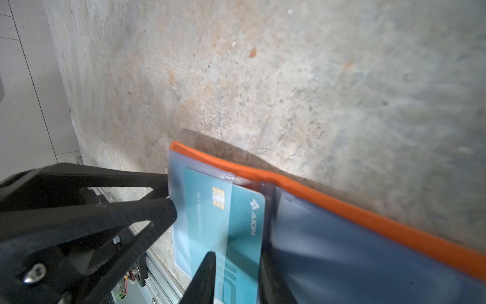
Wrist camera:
To point right at the teal credit card at (237, 223), I need to shift 0.002 meters to the right and 0.021 meters up.
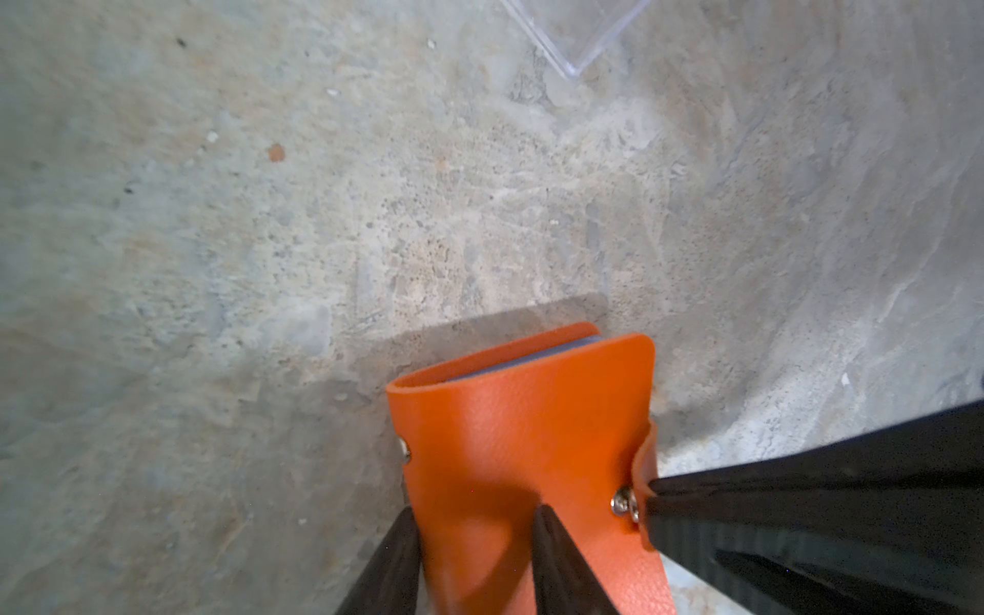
To point right at the orange leather-like book-style card holder at (511, 426), I need to shift 0.010 meters to the right and 0.030 meters up.
